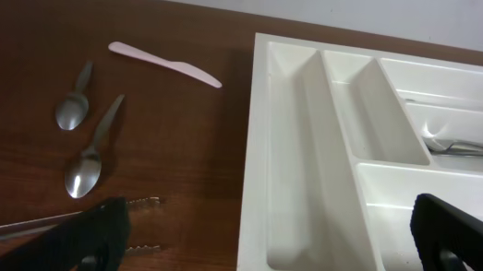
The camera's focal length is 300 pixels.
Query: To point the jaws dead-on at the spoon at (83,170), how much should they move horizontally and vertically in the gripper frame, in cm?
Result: 16.1 centimetres left and 8.9 centimetres down
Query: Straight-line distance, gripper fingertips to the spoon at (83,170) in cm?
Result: 22.7 centimetres
